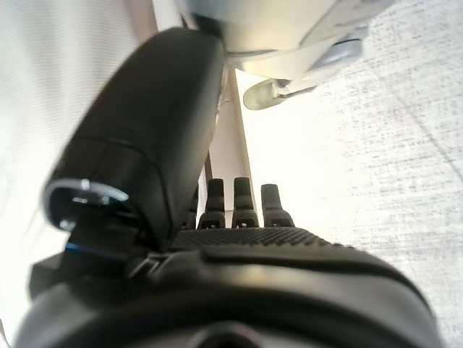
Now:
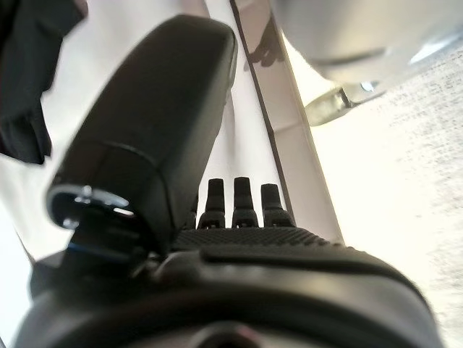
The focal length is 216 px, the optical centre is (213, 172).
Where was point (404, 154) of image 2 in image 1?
[320, 144]
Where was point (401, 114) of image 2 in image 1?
[323, 109]
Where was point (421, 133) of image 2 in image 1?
[336, 128]
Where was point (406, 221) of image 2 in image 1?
[313, 200]
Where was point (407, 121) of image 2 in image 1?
[327, 116]
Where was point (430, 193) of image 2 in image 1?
[334, 180]
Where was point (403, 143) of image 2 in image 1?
[321, 135]
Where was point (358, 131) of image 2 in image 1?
[288, 119]
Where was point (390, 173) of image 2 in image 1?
[307, 159]
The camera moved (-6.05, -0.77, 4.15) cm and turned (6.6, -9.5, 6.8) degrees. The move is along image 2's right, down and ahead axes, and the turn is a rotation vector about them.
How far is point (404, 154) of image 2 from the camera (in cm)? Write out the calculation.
In image 1: (320, 144)
Lens distortion: small
With the camera's turn undone = (320, 144) rotated by (-6.6, 9.5, -6.8) degrees = (364, 152)
Shift in x = 364 - 404 = -40 px
Pixels from centre = 364 - 213 = 151 px
Depth = (focal length · move right - pixels from centre · move ahead) / shift = (216 · (-6.05) - 151 · 4.15) / (-40) = (-1306.8 - 626.65) / (-40) = -1933.45 / (-40) = 48.3 cm
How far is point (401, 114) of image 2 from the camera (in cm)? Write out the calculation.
In image 1: (323, 109)
Lens distortion: small
With the camera's turn undone = (323, 109) rotated by (-6.6, 9.5, -6.8) degrees = (360, 115)
Shift in x = 360 - 401 = -41 px
Pixels from centre = 360 - 213 = 147 px
Depth = (focal length · move right - pixels from centre · move ahead) / shift = (216 · (-6.05) - 147 · 4.15) / (-41) = (-1306.8 - 610.05) / (-41) = -1916.85 / (-41) = 46.8 cm
